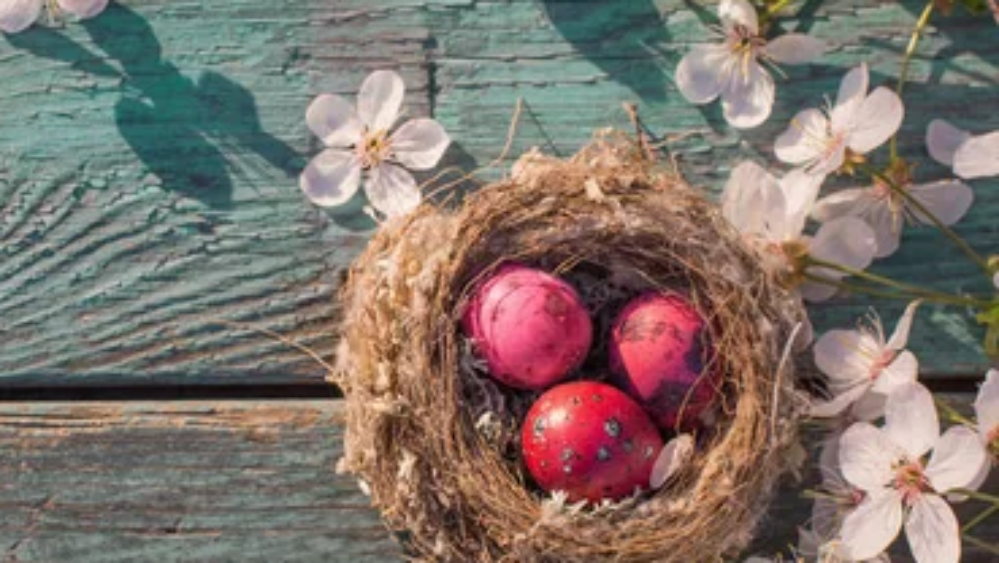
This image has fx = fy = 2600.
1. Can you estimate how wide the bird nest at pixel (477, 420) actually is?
Approximately 9.8 centimeters.
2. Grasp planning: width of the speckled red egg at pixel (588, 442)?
Approximately 2.5 centimeters.
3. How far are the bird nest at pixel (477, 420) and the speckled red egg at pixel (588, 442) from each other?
Approximately 2.8 centimeters.
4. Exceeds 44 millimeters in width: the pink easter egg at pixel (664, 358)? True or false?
False.
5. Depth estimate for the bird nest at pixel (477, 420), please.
Approximately 56.8 centimeters.
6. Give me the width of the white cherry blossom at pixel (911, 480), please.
Approximately 3.8 centimeters.
